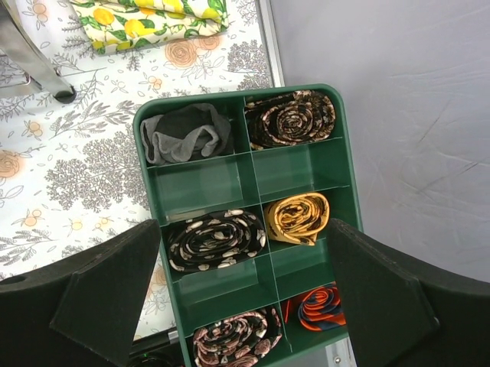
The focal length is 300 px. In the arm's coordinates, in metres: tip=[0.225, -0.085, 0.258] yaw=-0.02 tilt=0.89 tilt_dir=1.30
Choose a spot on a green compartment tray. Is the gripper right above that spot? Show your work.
Green compartment tray: pixel (247, 179)
Spot straight below the gripper: (188, 198)
Gap right in the image ≈ 0.069 m
Gap up in the image ≈ 0.023 m
Image right, in the arm's axes = (cos(yaw), sin(yaw)) = (cos(-0.02), sin(-0.02)) = (1.000, -0.020)
Image up, in the arm's axes = (-sin(yaw), cos(yaw)) = (0.020, 1.000)
Move = gap right * image right + gap up * image up = 0.069 * (1.000, -0.020) + 0.023 * (0.020, 1.000) = (0.069, 0.022) m
Goal = tip + move = (0.225, -0.085) + (0.069, 0.022) = (0.294, -0.063) m
Length of the move = sqrt(0.069^2 + 0.022^2) = 0.072 m
Lined up (within 0.02 m)? 0.072 >= 0.02, so no
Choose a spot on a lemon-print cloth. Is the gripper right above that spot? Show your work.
Lemon-print cloth: pixel (116, 24)
Spot straight below the gripper: (188, 198)
Gap right in the image ≈ -0.082 m
Gap up in the image ≈ 0.196 m
Image right, in the arm's axes = (cos(yaw), sin(yaw)) = (cos(-0.02), sin(-0.02)) = (1.000, -0.020)
Image up, in the arm's axes = (-sin(yaw), cos(yaw)) = (0.020, 1.000)
Move = gap right * image right + gap up * image up = -0.082 * (1.000, -0.020) + 0.196 * (0.020, 1.000) = (-0.078, 0.198) m
Goal = tip + move = (0.225, -0.085) + (-0.078, 0.198) = (0.147, 0.113) m
Length of the move = sqrt((-0.078)^2 + 0.198^2) = 0.213 m
Lined up (within 0.02 m)? 0.213 >= 0.02, so no
